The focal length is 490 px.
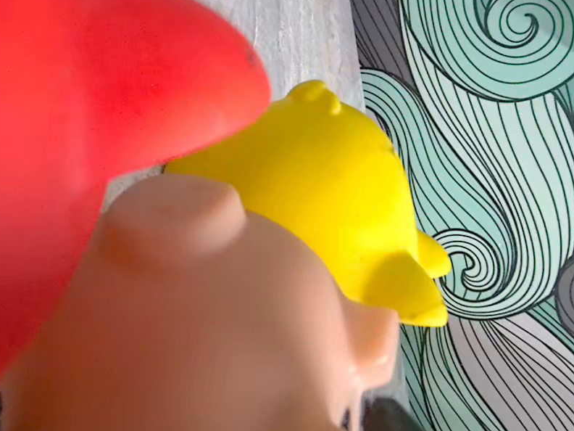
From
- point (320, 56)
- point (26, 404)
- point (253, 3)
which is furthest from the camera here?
point (320, 56)

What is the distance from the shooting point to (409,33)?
710 mm

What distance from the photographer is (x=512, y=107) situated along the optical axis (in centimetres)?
70.0

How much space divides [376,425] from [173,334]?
3.9 cm

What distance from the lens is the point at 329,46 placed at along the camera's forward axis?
0.541m

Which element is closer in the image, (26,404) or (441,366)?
(26,404)

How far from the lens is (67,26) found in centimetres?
6.6

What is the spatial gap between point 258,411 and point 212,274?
0.086ft

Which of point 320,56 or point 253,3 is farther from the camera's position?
point 320,56

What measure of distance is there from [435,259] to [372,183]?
0.194ft

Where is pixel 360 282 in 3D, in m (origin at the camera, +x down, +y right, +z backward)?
(0.024, 0.027, -0.218)

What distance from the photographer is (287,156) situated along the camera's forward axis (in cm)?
21.9

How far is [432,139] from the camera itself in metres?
0.737

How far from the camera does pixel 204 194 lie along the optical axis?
120 mm

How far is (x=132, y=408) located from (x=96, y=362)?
11mm

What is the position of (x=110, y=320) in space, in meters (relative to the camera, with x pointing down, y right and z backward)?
(0.020, -0.036, -0.098)

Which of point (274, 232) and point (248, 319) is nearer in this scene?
point (248, 319)

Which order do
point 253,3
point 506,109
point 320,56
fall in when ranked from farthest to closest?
1. point 506,109
2. point 320,56
3. point 253,3

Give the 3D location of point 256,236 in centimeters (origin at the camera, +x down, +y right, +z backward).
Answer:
(0.5, -0.8, -12.3)

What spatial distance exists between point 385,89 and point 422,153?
0.098 meters

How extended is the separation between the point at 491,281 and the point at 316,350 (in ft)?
2.294

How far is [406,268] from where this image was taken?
0.723 feet

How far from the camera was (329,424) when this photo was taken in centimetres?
10.6
